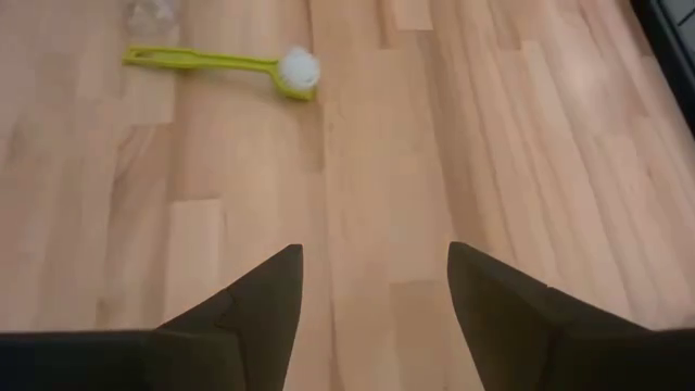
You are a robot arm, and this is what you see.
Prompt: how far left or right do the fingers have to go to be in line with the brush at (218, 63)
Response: left by 13.3 cm

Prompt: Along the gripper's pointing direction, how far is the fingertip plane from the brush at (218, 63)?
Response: roughly 26.7 cm

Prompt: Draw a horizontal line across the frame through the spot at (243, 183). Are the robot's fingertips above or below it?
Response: below

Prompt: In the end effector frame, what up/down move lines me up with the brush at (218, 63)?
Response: up by 5.8 cm

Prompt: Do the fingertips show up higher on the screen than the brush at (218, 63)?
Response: no

